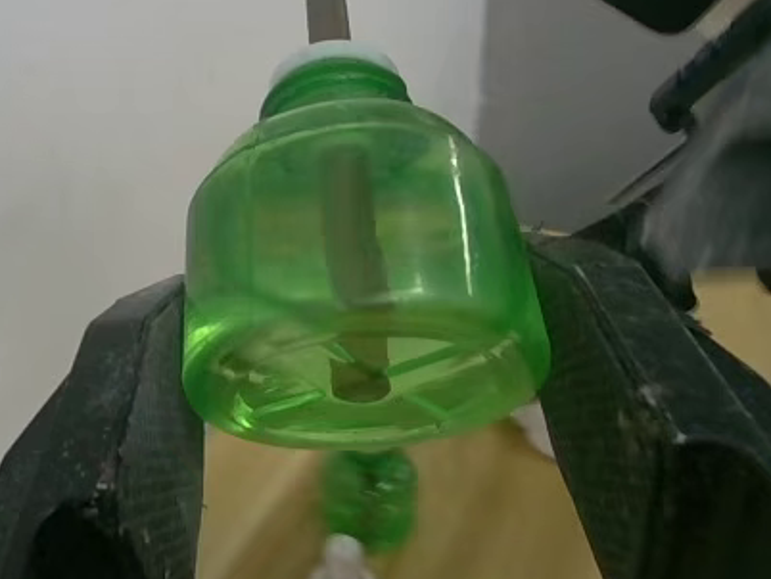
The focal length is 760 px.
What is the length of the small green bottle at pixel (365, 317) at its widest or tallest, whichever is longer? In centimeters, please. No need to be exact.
About 6 cm, I think.
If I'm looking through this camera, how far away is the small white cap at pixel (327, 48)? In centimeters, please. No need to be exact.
It's about 11 cm away.
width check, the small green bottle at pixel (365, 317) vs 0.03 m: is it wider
yes
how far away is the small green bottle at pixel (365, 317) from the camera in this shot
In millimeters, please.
The camera is 79 mm from the small green bottle at pixel (365, 317).
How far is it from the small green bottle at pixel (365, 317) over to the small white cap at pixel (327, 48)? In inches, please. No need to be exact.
Around 2 in, point to point.
